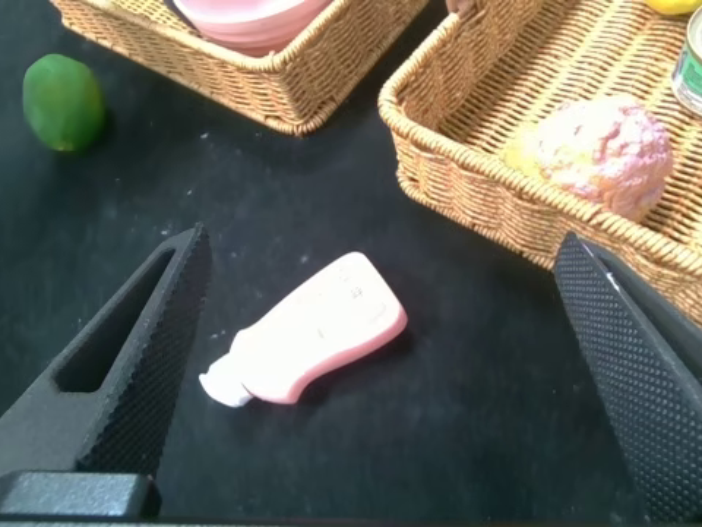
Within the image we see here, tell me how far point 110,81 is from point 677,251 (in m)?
0.489

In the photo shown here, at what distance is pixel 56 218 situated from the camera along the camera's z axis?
0.387m

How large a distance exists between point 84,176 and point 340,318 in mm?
289

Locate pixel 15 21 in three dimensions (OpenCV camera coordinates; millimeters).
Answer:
(-411, -296, 574)

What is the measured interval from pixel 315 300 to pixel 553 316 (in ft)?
0.417

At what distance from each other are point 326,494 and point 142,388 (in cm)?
18.1

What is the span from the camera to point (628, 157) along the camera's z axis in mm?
217

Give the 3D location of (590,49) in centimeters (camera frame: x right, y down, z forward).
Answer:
(16.1, -14.5, 32.1)

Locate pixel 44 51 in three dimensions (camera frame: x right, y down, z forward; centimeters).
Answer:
(-34.1, -23.5, 52.3)

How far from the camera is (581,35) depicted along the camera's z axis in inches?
12.88

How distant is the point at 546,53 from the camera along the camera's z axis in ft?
1.078

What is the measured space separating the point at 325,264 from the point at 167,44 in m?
0.228

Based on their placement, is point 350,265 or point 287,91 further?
point 287,91

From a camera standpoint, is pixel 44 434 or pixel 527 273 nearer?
pixel 44 434

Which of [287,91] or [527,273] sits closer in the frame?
[527,273]

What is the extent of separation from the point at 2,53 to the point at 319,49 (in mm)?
454

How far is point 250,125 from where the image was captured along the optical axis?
38.2cm

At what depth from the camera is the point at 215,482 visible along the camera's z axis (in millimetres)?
253

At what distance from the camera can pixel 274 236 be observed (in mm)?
322

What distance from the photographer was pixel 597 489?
20.9cm

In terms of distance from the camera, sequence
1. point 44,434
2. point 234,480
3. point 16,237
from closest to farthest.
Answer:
point 44,434 < point 234,480 < point 16,237

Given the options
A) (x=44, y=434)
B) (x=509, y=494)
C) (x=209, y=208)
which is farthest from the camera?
(x=209, y=208)

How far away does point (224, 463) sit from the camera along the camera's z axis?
256 mm
